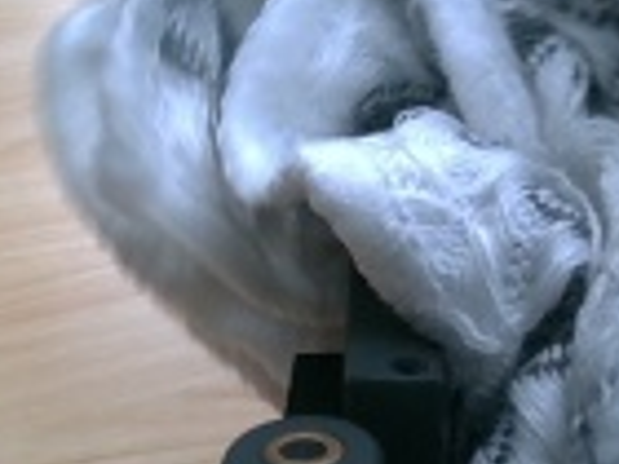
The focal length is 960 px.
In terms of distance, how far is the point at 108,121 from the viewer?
0.10m

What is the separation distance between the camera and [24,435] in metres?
0.23

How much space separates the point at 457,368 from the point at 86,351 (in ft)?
0.60

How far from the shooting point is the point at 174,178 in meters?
0.10

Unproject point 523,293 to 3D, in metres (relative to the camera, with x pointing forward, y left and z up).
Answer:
(0.080, -0.018, -0.005)

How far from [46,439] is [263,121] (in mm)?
161

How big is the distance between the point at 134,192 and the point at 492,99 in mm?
36

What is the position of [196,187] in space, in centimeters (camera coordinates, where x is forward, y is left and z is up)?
(9.5, 1.1, 0.4)

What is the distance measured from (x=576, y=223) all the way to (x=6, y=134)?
0.897 ft

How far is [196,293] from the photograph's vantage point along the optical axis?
0.334 feet

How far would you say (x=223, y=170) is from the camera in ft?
0.31

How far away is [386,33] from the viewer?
94 millimetres

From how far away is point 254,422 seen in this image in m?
0.24

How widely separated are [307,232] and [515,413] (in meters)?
0.03

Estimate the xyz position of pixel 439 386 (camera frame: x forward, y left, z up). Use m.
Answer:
(0.079, -0.011, -0.013)

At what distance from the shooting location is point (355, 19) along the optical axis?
0.10 meters

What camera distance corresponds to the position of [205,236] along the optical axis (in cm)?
9.6
